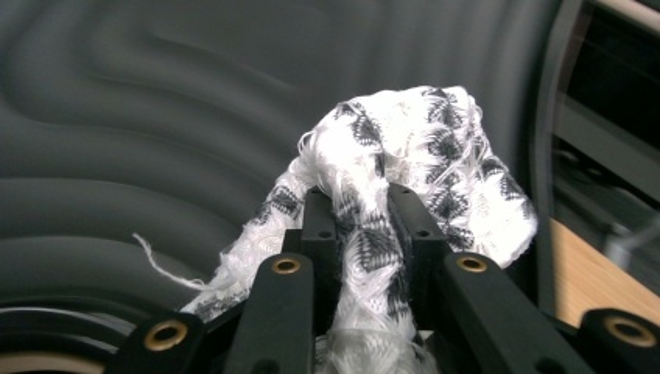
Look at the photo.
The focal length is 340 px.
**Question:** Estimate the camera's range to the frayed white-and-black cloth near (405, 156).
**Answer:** 4.3 inches from the camera.

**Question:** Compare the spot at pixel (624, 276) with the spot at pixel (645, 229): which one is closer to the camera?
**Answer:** Looks like the spot at pixel (624, 276).

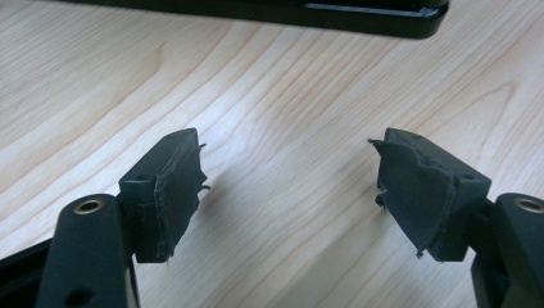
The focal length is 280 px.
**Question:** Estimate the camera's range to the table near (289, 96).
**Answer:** 5.0 inches from the camera.

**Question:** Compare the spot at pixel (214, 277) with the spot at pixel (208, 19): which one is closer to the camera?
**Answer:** Looks like the spot at pixel (214, 277).

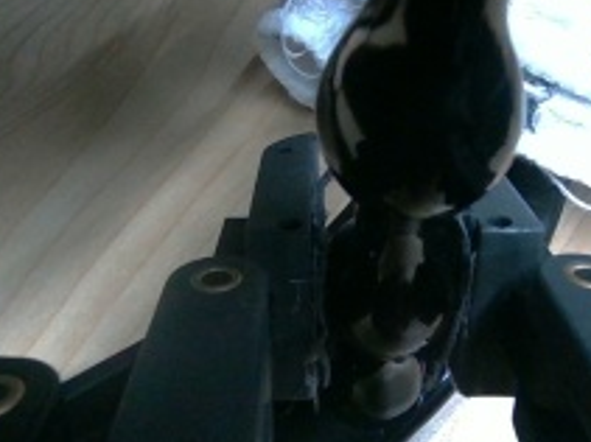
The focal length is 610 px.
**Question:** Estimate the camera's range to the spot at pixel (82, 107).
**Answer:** 6.3 inches from the camera.

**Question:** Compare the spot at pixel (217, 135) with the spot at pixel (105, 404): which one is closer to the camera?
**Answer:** Looks like the spot at pixel (105, 404).

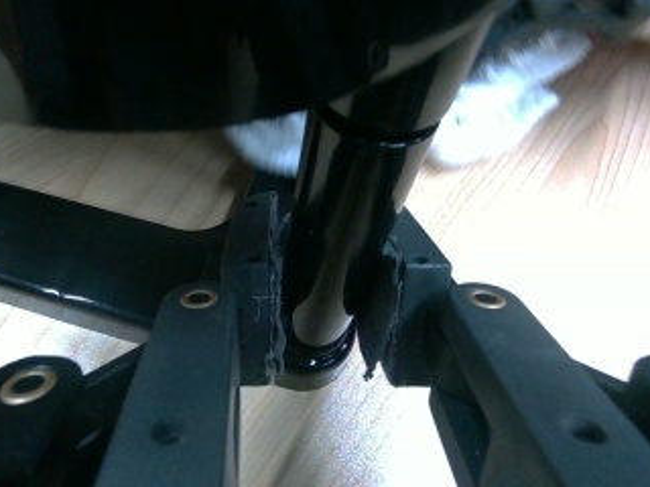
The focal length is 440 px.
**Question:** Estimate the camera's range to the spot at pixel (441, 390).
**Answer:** 3.1 inches from the camera.

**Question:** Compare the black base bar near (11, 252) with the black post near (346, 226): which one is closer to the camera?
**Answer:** Looks like the black post.

